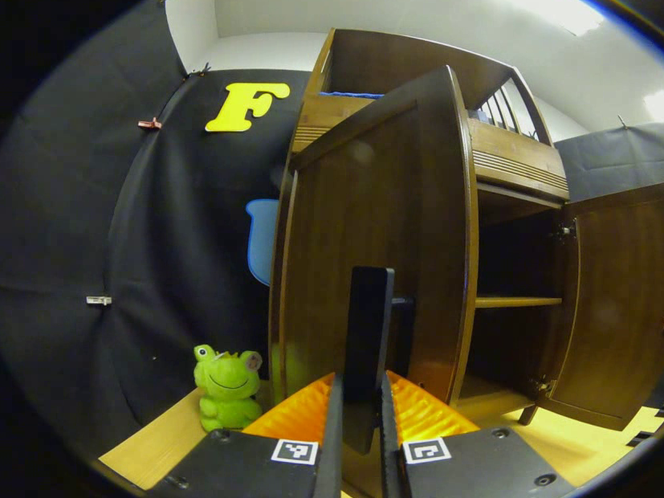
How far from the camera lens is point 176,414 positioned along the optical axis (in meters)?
0.377

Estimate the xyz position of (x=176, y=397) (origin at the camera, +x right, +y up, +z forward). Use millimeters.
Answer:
(-615, -628, 692)

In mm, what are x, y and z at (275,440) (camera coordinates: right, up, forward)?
(-21, -74, 63)

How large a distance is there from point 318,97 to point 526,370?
825 mm

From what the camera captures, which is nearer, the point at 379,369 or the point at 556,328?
the point at 379,369

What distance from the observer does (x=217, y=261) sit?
2.567 feet

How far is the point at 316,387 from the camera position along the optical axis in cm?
11.6

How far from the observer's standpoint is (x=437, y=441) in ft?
0.186

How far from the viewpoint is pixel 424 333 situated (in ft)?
0.480

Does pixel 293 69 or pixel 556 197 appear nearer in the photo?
pixel 556 197

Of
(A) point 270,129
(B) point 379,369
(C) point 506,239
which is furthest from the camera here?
(A) point 270,129

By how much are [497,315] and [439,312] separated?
633mm

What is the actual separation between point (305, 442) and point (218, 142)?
99.3 centimetres

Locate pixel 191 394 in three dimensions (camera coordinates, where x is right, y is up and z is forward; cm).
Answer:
(-35.5, -39.6, 46.4)

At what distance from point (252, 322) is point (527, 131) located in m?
2.013

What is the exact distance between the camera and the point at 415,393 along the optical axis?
10.0 centimetres

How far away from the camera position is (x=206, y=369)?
1.388ft

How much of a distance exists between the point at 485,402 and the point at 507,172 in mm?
597

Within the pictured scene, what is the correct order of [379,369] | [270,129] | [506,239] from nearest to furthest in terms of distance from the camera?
[379,369] → [506,239] → [270,129]

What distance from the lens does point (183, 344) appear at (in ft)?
2.411

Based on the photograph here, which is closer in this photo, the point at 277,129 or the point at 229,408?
the point at 229,408

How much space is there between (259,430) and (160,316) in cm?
88.4

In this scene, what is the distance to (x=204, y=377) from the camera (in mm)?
414
